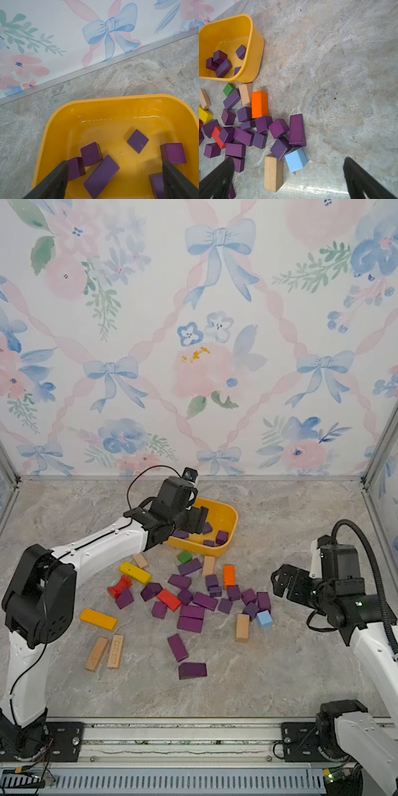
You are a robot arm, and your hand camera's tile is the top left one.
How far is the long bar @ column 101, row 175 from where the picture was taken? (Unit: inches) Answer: About 7.3 in
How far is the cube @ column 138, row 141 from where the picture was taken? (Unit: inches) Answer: About 7.8 in
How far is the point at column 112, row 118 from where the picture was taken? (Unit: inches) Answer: About 9.4 in
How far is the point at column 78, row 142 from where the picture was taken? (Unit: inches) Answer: About 9.4 in
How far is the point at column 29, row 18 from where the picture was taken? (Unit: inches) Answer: About 9.3 in
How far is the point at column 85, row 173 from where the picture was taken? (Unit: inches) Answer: About 8.1 in
